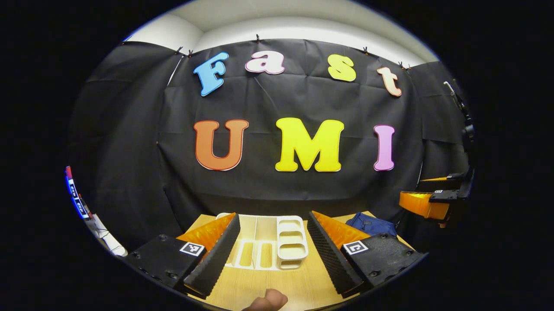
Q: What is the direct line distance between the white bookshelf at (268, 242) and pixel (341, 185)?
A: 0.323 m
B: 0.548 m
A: B
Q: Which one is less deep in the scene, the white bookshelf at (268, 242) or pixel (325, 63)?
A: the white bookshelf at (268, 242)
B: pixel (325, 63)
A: A
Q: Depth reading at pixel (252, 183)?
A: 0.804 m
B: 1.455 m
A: A
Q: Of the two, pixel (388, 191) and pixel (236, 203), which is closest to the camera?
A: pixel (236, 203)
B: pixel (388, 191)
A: B
